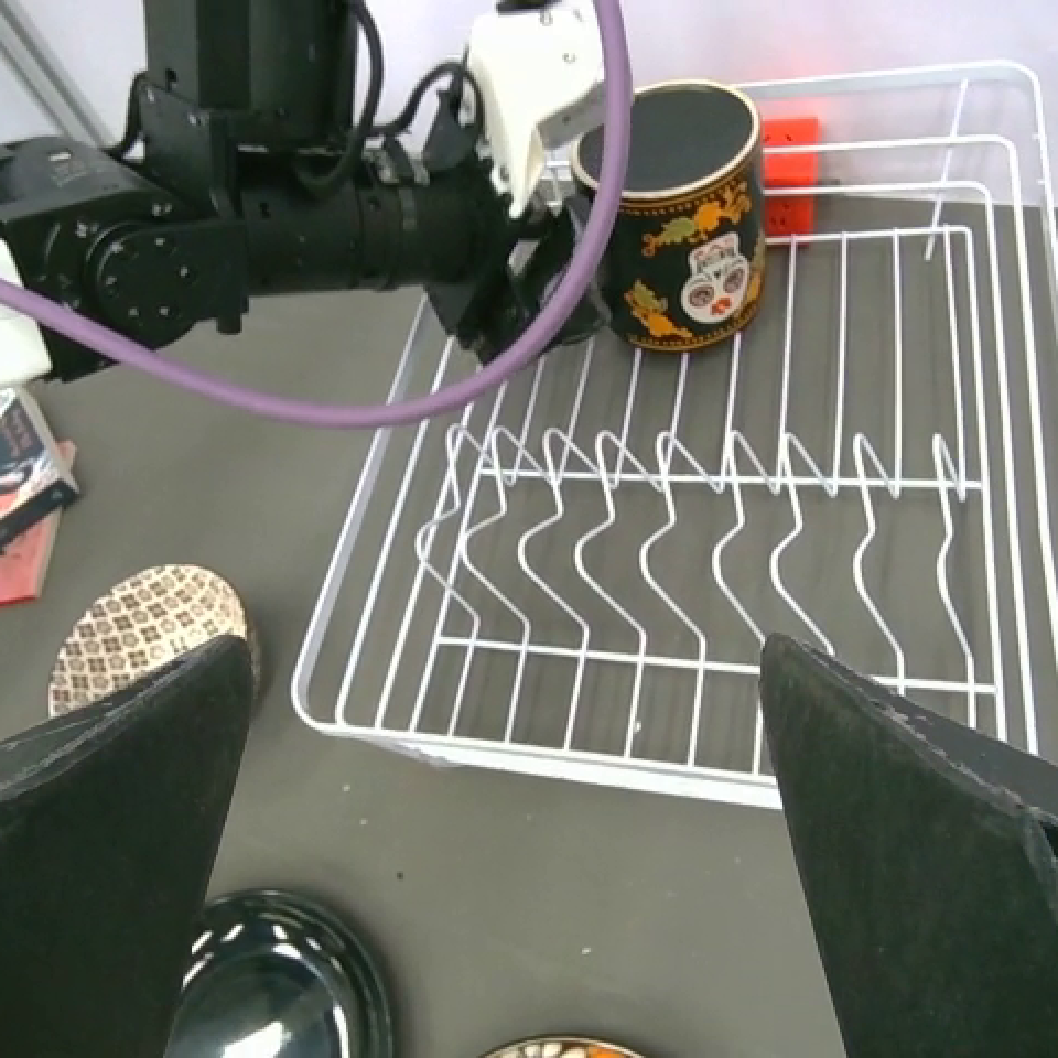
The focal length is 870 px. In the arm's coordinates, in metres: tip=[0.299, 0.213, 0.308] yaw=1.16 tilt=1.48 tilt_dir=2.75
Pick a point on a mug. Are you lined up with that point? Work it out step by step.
Mug: pixel (686, 258)
Spot straight below the gripper: (661, 944)
Gap right in the picture ≈ 0.053 m
Gap up in the picture ≈ 0.317 m
Picture right, in the arm's axes = (cos(yaw), sin(yaw)) = (cos(1.16), sin(1.16)) = (0.399, 0.917)
Picture up, in the arm's axes = (-sin(yaw), cos(yaw)) = (-0.917, 0.399)
Move = gap right · picture right + gap up · picture up = 0.053 · (0.399, 0.917) + 0.317 · (-0.917, 0.399) = (-0.270, 0.175) m
Target = tip + move = (0.299, 0.213) + (-0.270, 0.175) = (0.029, 0.388) m
Distance to move = √((-0.270)² + 0.175²) = 0.322 m
Lined up (within 0.02 m)? 0.322 ≥ 0.02, so no
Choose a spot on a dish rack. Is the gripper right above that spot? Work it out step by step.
Dish rack: pixel (567, 563)
Spot straight below the gripper: (661, 944)
Gap right in the picture ≈ -0.033 m
Gap up in the picture ≈ 0.197 m
Picture right, in the arm's axes = (cos(yaw), sin(yaw)) = (cos(1.16), sin(1.16)) = (0.399, 0.917)
Picture up, in the arm's axes = (-sin(yaw), cos(yaw)) = (-0.917, 0.399)
Move = gap right · picture right + gap up · picture up = -0.033 · (0.399, 0.917) + 0.197 · (-0.917, 0.399) = (-0.194, 0.048) m
Target = tip + move = (0.299, 0.213) + (-0.194, 0.048) = (0.105, 0.261) m
Distance to move = √((-0.194)² + 0.048²) = 0.200 m
Lined up (within 0.02 m)? 0.200 ≥ 0.02, so no
